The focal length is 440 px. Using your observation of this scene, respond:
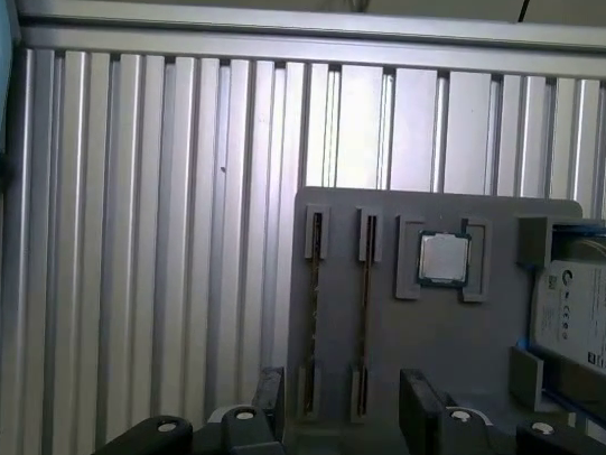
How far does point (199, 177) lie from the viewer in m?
0.323

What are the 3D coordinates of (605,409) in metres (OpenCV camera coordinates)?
(0.161, 0.097, 0.227)

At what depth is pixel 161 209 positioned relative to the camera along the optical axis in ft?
1.059

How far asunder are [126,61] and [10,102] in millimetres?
89

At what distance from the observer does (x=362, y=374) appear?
0.303 meters

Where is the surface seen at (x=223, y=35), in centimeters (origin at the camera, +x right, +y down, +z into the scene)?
(-5.7, -13.9, 32.4)

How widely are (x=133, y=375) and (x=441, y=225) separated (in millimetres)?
248

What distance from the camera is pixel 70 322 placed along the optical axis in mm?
322

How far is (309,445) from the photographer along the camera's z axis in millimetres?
303

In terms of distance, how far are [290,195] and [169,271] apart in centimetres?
10.4

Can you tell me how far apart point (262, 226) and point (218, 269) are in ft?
0.145

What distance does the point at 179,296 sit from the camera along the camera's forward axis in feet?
1.055

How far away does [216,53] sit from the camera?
1.058 ft

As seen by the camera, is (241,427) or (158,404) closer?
(241,427)

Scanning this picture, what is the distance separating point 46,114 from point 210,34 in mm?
132

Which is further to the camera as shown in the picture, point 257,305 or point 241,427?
point 257,305

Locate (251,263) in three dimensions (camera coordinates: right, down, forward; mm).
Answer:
(-37, 27, 321)

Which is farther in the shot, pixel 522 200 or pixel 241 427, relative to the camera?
pixel 522 200

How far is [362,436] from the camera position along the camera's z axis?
1.024ft

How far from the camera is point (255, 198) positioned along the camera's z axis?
322mm

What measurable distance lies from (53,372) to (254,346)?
0.496 feet
